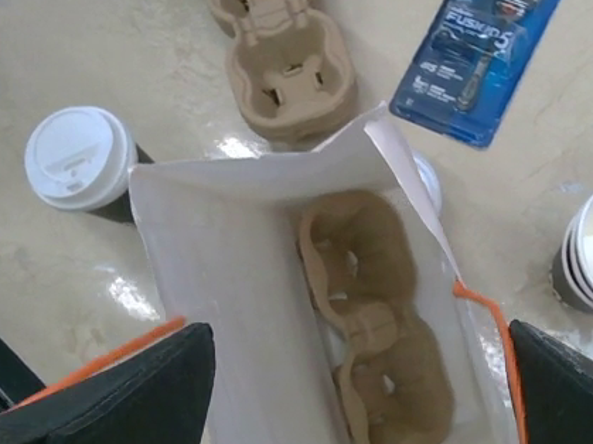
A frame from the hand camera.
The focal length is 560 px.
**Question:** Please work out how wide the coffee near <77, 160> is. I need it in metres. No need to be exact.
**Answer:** 0.09

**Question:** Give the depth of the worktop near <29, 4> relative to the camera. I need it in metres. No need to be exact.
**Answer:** 0.61

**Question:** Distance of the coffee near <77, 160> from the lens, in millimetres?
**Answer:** 431

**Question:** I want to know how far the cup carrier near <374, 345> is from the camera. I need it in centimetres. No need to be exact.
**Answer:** 43

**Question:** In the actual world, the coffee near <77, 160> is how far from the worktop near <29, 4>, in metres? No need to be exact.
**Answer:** 0.31

